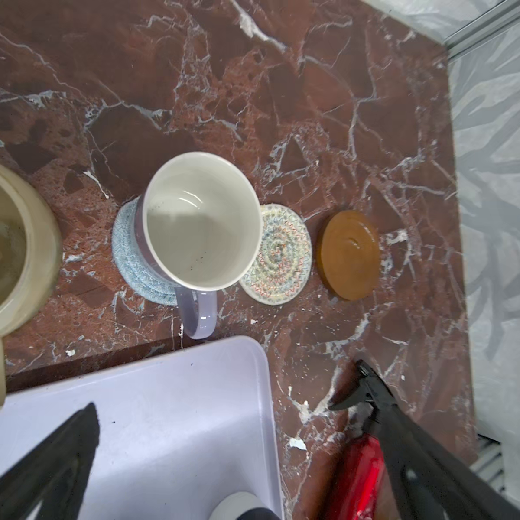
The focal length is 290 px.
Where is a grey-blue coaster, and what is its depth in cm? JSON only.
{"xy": [151, 287], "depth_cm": 26.3}
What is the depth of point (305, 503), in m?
0.337
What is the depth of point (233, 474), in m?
0.294
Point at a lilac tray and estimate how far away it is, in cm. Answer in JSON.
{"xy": [186, 417], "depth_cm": 27.4}
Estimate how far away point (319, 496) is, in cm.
34.6
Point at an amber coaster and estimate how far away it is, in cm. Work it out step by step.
Position in the image: (348, 242)
Edge pixels: (348, 210), (348, 299)
Size in the image = 299 - 210 = 89 px
True size ≈ 10.8 cm
Depth = focal length × true size / size in the image = 290 × 10.8 / 89 = 35.2 cm
